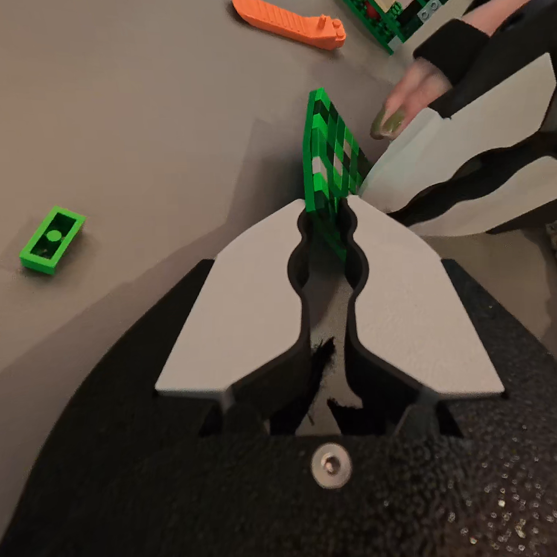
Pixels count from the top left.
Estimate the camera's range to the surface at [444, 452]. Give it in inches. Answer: 2.1 inches
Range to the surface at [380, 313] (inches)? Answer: 3.1 inches
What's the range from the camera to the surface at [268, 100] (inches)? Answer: 6.4 inches
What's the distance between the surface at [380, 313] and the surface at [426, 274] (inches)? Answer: 0.8 inches
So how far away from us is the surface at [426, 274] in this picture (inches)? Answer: 3.4 inches
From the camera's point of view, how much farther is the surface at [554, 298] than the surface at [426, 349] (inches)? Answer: 8.0 inches
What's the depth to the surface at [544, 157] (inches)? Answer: 4.6 inches
